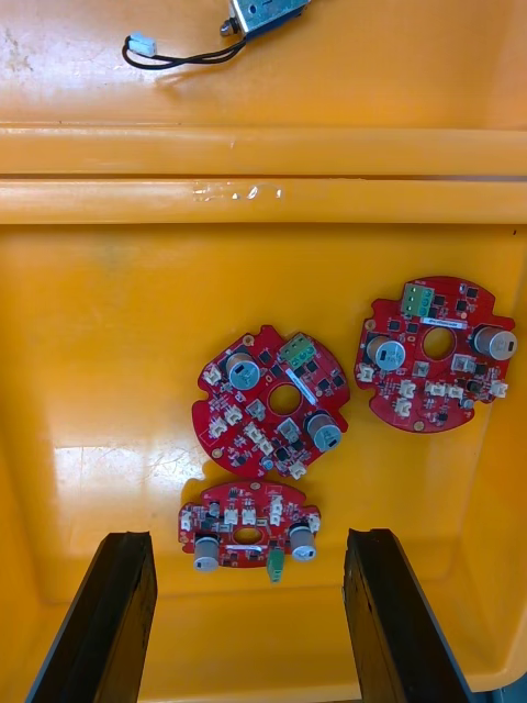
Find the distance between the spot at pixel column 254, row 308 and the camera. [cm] 23.4 cm.
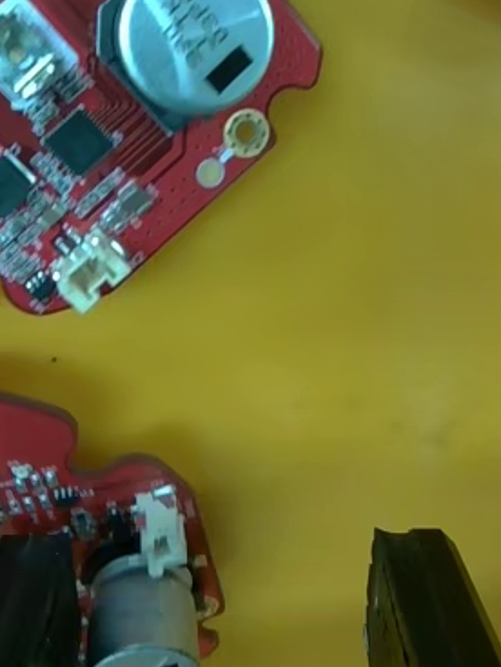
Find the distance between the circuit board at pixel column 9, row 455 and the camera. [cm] 10.4 cm.
